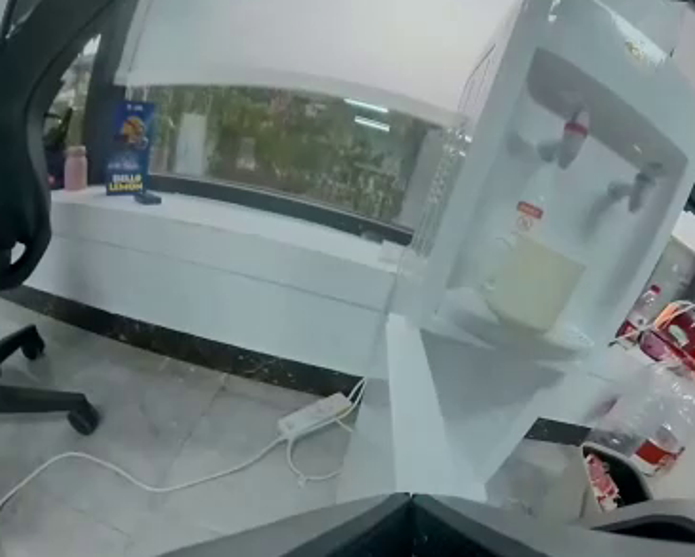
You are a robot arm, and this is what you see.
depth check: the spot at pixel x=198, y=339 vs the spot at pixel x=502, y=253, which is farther spot at pixel x=198, y=339
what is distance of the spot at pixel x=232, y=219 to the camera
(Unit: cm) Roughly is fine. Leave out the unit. 73
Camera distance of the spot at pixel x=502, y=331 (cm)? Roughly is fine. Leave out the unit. 30
